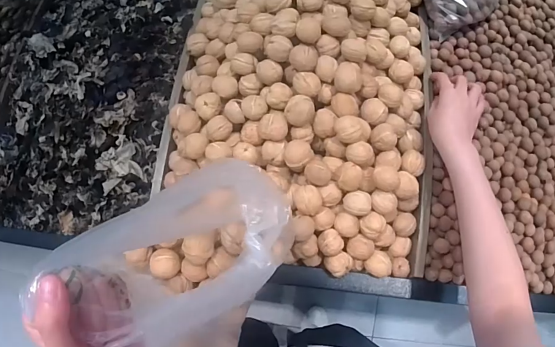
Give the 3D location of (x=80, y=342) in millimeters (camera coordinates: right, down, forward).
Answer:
(-110, 89, 173)

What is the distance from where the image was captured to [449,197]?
1.645ft

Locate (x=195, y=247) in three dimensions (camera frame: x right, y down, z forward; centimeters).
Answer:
(-8.6, 7.6, 38.4)

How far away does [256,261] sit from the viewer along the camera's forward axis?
32.2cm

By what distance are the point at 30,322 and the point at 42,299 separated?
0.83 inches

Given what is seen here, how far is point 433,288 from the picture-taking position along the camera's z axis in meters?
0.499

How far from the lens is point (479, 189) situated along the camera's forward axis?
1.339ft

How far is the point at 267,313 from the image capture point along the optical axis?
50.95 inches

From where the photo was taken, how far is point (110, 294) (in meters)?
0.195

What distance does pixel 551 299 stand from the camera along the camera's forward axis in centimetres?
47.3

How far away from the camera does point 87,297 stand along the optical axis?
0.181 meters

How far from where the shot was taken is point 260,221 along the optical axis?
0.355 m

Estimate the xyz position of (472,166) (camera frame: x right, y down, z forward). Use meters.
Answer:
(0.241, -0.018, 0.428)
